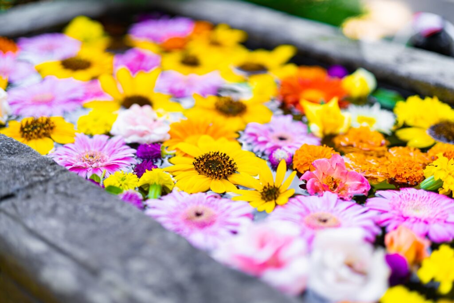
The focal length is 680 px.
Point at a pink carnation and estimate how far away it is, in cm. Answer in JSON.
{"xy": [269, 256], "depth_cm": 49.5}
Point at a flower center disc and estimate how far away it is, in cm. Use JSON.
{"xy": [215, 165], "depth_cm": 63.7}
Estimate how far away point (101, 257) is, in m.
0.49
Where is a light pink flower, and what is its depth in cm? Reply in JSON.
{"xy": [201, 216], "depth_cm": 57.7}
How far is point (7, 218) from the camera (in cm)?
52.4
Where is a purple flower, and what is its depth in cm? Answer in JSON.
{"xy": [279, 135], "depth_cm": 71.9}
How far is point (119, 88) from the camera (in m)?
0.79
